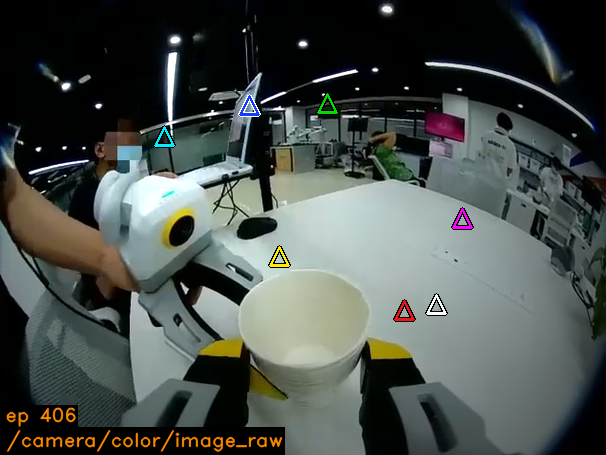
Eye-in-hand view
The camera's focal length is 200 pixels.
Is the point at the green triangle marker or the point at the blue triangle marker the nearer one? The point at the blue triangle marker.
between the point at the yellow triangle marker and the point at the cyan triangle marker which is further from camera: The point at the cyan triangle marker.
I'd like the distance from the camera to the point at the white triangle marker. 25.7 cm.
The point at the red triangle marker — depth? 25.9 cm.
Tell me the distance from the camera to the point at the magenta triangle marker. 55.9 cm.
